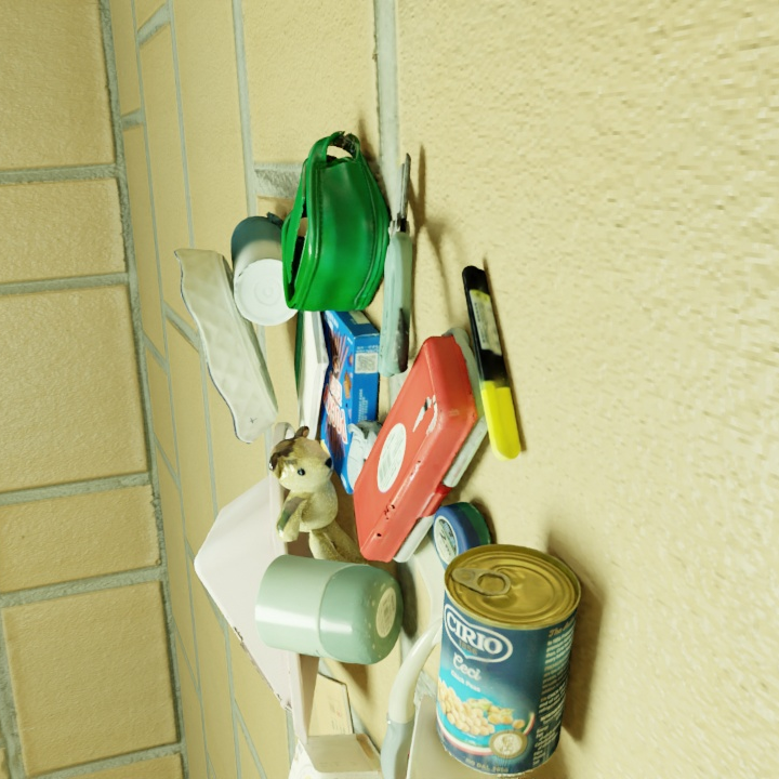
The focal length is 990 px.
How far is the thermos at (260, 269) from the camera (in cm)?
99.9
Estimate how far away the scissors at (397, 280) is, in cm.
69.4
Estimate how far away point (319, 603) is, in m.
0.82
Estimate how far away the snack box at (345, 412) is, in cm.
88.7
